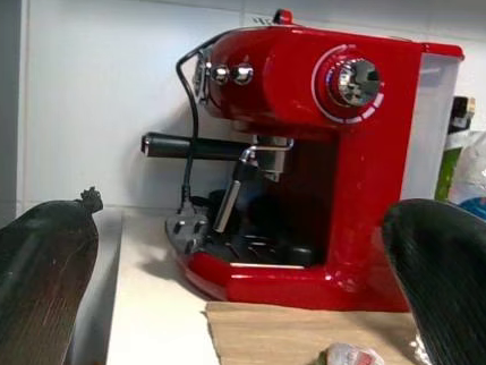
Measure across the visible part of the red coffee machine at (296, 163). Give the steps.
Actual size ≈ 30.6 cm
Opposite edges: (149, 133), (433, 192)
Size in the image = √((433 - 149)² + (192 - 133)²) = 290 px
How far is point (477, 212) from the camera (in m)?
0.334
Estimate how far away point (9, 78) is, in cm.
50.8
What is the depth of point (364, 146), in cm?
45.0
